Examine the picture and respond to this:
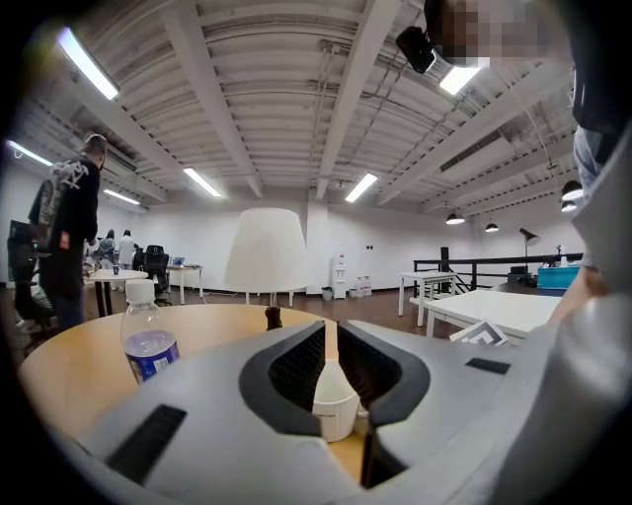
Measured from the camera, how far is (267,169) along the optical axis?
2.884 metres

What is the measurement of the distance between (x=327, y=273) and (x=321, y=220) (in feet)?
4.607

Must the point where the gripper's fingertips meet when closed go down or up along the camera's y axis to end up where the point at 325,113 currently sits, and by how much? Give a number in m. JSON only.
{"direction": "up", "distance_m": 1.910}

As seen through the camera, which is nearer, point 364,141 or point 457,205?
point 364,141

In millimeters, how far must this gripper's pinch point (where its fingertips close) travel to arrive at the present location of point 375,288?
4411

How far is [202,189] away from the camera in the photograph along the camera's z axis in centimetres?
323.2

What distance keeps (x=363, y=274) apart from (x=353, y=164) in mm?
2834

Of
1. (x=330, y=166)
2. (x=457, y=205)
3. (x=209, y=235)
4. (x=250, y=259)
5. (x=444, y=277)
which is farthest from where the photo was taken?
(x=457, y=205)

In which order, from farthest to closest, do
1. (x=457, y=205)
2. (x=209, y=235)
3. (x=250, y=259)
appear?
(x=457, y=205) > (x=209, y=235) > (x=250, y=259)

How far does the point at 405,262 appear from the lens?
4.377 meters

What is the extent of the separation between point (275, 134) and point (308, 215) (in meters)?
2.079

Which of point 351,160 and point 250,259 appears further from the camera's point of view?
point 351,160

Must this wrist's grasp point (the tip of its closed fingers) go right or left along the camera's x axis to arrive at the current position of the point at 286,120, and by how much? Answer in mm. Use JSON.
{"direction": "left", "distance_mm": 593}

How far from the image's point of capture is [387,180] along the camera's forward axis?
3317mm

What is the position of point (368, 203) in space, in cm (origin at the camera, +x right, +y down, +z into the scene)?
(120.5, -136.3, 418.4)

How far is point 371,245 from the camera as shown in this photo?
13.696 feet

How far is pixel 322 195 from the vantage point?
3594 mm

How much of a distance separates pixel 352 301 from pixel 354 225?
2.038 metres

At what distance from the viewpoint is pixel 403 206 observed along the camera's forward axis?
4420mm

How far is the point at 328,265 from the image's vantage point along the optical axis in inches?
151.87

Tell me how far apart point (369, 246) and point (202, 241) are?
462.3 centimetres

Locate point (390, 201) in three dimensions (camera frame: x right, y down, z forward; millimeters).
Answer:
(1958, -1512, 4333)

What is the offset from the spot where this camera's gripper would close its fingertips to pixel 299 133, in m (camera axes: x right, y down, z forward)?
(-0.450, -1.891, 1.863)

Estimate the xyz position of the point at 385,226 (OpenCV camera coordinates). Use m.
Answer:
(1.736, -0.711, 4.277)

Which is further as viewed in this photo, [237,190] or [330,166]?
[237,190]

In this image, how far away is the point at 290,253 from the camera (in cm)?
27.4

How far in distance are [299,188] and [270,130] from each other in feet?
6.677
